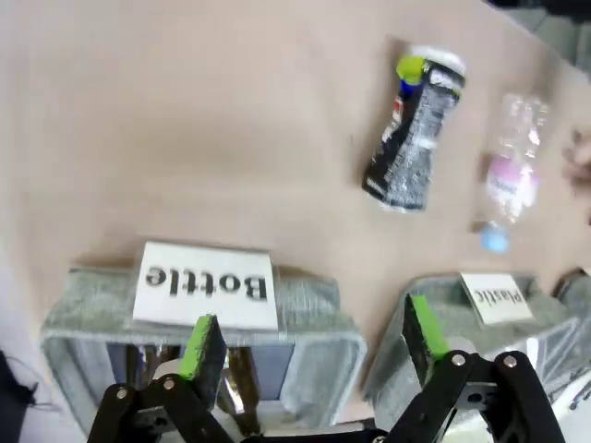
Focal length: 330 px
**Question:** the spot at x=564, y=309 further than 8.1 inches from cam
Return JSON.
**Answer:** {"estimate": true}

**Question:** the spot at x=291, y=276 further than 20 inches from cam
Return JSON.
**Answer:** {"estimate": false}

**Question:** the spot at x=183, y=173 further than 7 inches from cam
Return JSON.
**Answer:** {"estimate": true}

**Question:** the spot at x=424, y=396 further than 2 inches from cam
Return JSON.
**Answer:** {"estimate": true}

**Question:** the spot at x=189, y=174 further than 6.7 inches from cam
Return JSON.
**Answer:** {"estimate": true}

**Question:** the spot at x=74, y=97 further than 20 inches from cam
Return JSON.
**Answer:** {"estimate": false}

